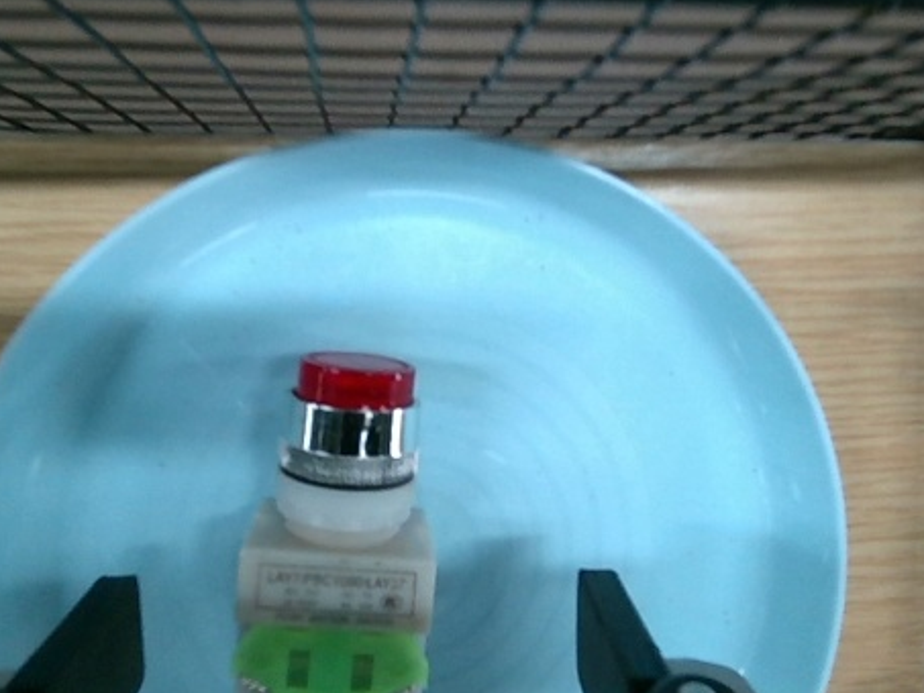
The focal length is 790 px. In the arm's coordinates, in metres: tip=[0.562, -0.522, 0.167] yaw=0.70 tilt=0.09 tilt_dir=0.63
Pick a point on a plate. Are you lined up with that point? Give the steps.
Plate: pixel (631, 390)
Spot straight below the gripper: (362, 594)
Error right in the image ≈ 0.063 m
Error up in the image ≈ 0.037 m
Image right, in the arm's axes = (cos(yaw), sin(yaw)) = (cos(0.70), sin(0.70)) = (0.765, 0.644)
Image up, in the arm's axes = (-sin(yaw), cos(yaw)) = (-0.644, 0.765)
Move = error right × image right + error up × image up = 0.063 × (0.765, 0.644) + 0.037 × (-0.644, 0.765) = (0.024, 0.069) m
Target = tip + move = (0.562, -0.522) + (0.024, 0.069) = (0.586, -0.453) m
Distance to move = √(0.024² + 0.069²) = 0.073 m
Lined up (within 0.02 m)? 0.073 ≥ 0.02, so no
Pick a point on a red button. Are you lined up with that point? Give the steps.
Red button: pixel (347, 559)
Spot straight below the gripper: (362, 594)
Error right in the image ≈ -0.002 m
Error up in the image ≈ 0.013 m
Image right, in the arm's axes = (cos(yaw), sin(yaw)) = (cos(0.70), sin(0.70)) = (0.765, 0.644)
Image up, in the arm's axes = (-sin(yaw), cos(yaw)) = (-0.644, 0.765)
Move = error right × image right + error up × image up = -0.002 × (0.765, 0.644) + 0.013 × (-0.644, 0.765) = (-0.010, 0.009) m
Target = tip + move = (0.562, -0.522) + (-0.010, 0.009) = (0.552, -0.513) m
Distance to move = √((-0.010)² + 0.009²) = 0.013 m
Lined up (within 0.02 m)? 0.013 < 0.02, so yes
